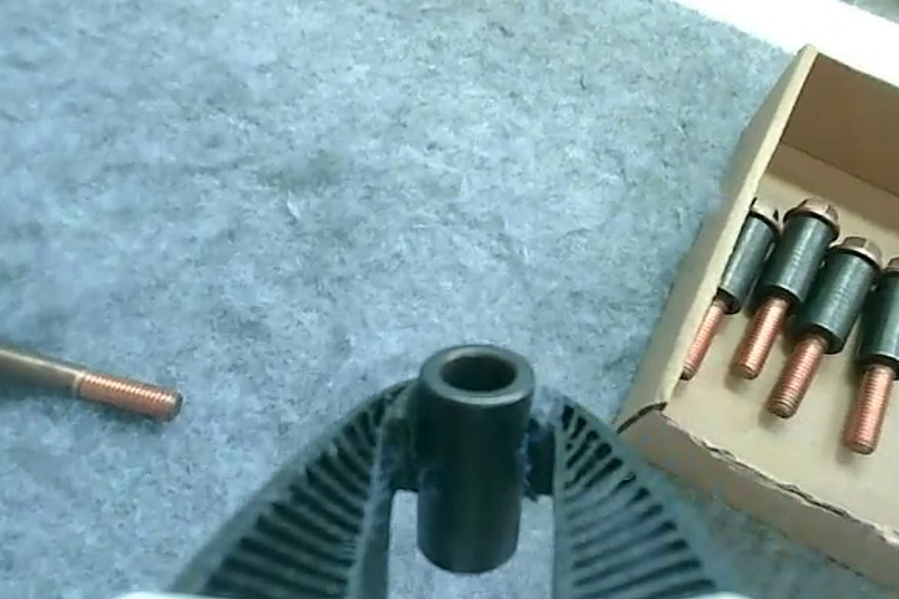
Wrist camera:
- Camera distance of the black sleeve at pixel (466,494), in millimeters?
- Maybe 117 mm.
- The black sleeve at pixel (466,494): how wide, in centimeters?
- Roughly 1.8 cm.
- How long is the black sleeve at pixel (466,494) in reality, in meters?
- 0.040 m end to end.
